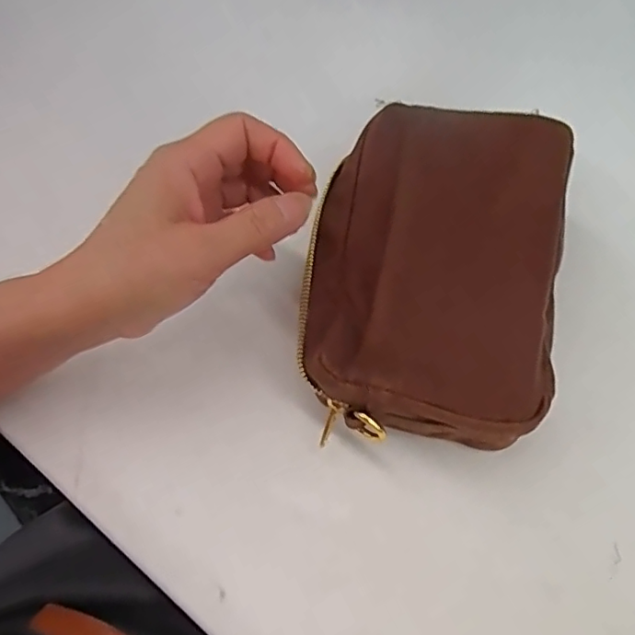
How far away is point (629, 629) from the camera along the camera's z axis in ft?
0.865

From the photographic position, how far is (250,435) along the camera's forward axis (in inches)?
11.85

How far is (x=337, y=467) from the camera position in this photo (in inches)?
11.83

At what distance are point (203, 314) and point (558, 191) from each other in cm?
20.8

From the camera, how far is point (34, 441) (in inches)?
11.91

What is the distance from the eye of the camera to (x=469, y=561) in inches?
11.11

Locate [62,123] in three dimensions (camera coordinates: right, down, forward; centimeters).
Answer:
(-24.8, -18.8, 55.4)

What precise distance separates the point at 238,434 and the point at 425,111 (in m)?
0.210

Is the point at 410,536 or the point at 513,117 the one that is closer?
the point at 410,536

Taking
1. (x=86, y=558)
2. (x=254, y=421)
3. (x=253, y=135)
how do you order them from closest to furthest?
(x=253, y=135), (x=254, y=421), (x=86, y=558)

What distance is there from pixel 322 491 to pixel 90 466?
119 millimetres

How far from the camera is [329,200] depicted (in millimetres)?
328

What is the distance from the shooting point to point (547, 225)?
0.290 metres

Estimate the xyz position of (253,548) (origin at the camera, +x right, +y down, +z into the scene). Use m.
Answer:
(-0.032, 0.116, 0.288)

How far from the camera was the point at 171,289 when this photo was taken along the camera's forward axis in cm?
25.3

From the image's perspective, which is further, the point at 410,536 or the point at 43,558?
the point at 43,558

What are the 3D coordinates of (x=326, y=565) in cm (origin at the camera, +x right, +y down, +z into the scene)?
(0.4, 12.4, 28.6)

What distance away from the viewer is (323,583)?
0.928ft

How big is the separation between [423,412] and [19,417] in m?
0.216

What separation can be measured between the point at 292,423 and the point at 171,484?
68 millimetres

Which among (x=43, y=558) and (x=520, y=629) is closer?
(x=520, y=629)

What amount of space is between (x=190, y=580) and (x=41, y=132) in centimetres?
45.3

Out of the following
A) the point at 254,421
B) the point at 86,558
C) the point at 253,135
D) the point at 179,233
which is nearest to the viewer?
the point at 179,233
